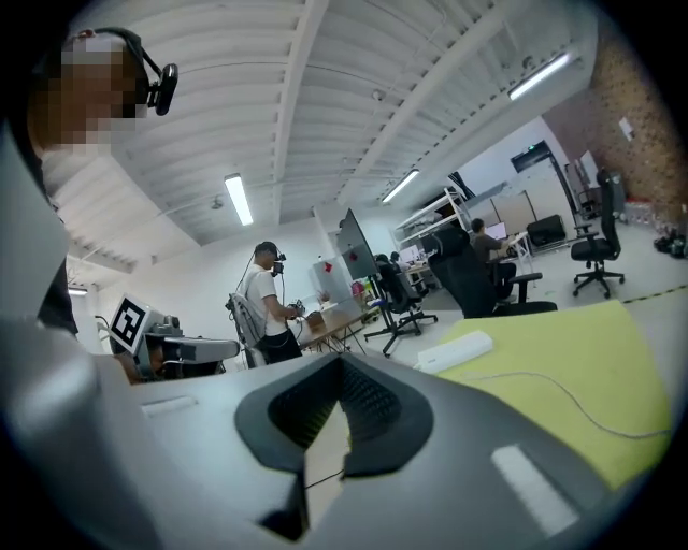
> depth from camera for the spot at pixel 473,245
1.61 m
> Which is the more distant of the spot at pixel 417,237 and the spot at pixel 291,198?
The spot at pixel 417,237
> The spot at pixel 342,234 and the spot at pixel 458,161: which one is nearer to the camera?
The spot at pixel 342,234
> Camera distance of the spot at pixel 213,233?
2.71 m
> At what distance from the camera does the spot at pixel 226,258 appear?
2.74 m
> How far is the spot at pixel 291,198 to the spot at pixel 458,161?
3.61 m
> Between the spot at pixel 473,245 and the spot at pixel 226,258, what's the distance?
3.98 m
